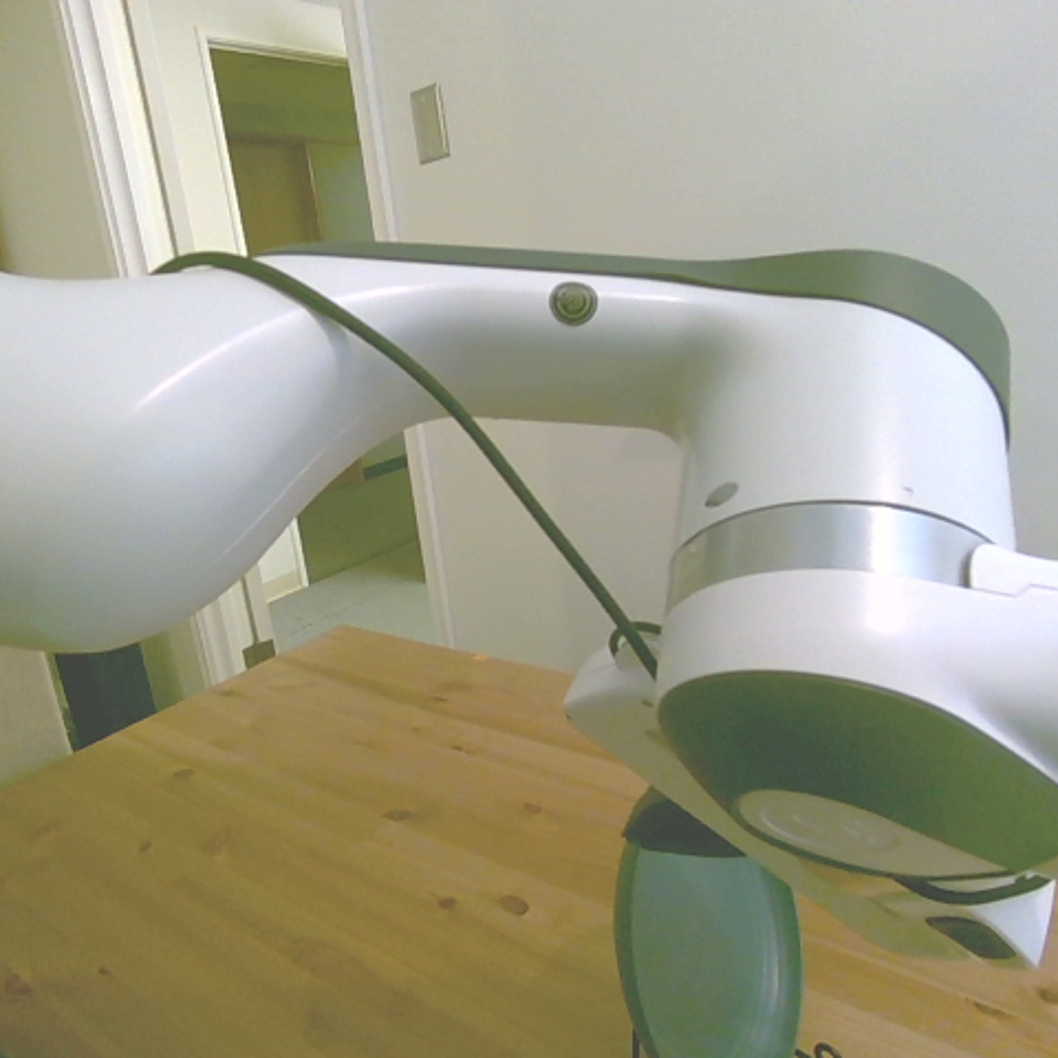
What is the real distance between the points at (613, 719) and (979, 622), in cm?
19.5
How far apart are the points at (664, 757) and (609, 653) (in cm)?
5.0
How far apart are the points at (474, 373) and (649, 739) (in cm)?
18.3
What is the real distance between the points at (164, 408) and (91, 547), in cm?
3.9
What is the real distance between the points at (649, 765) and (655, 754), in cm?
1.3
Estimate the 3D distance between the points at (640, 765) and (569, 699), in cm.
4.5
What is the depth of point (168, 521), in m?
0.226
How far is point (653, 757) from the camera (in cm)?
38.0
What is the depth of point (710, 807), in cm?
38.6
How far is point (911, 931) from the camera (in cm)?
37.1
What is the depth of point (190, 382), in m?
0.225
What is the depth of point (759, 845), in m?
0.387
